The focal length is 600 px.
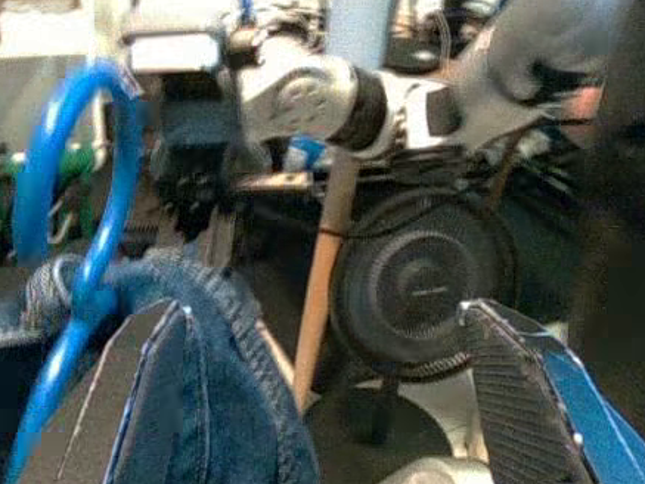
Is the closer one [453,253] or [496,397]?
[496,397]

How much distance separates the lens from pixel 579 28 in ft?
1.047

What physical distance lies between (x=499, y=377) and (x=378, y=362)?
831 mm

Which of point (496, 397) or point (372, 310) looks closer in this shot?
point (496, 397)

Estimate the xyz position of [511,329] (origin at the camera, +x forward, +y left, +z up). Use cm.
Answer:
(9.6, -2.9, -1.4)

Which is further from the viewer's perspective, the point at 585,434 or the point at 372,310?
the point at 372,310

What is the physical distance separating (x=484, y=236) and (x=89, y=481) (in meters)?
0.880

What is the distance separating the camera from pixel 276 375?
15.4cm

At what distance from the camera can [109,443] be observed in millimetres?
70

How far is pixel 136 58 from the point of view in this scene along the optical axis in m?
0.252

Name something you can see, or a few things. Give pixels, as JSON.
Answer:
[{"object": "hook", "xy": [34, 191]}]

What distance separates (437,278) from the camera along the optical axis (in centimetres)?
90.8

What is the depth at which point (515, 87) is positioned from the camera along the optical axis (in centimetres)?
37.8

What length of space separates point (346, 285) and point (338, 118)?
494 millimetres

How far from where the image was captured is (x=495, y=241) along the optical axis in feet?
2.979

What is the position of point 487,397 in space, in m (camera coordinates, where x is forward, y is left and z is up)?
(0.101, -0.027, -0.026)

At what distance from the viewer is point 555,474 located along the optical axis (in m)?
0.076

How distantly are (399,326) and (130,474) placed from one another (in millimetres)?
853
